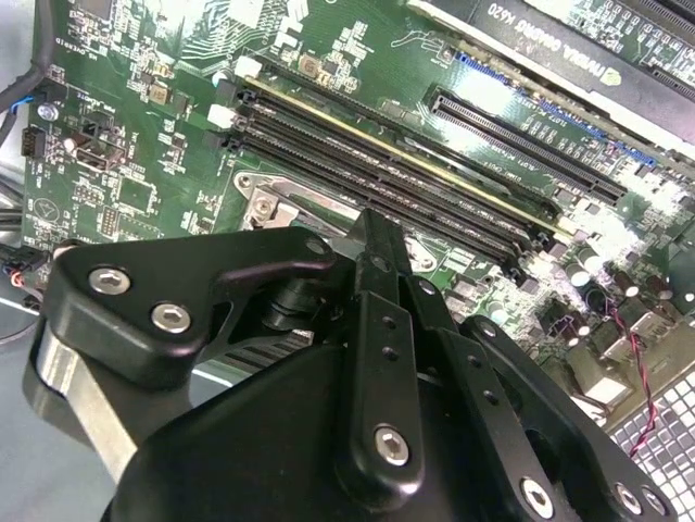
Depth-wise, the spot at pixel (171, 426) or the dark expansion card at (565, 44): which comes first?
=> The spot at pixel (171, 426) is the nearer one.
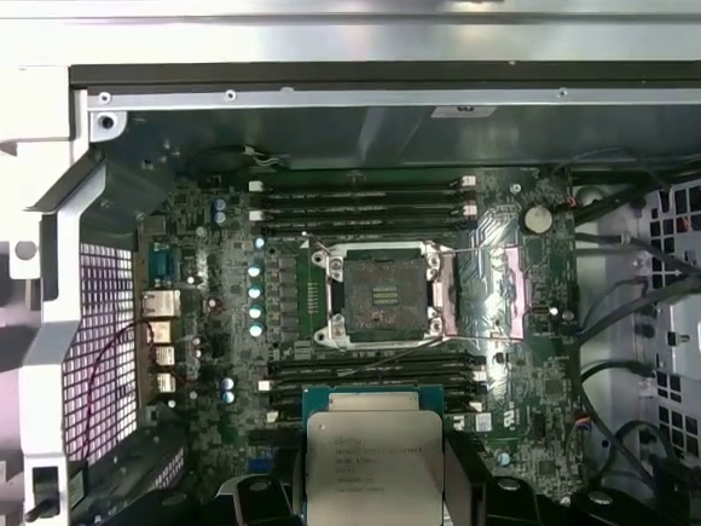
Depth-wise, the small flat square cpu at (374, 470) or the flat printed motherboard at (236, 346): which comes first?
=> The small flat square cpu is the nearer one.
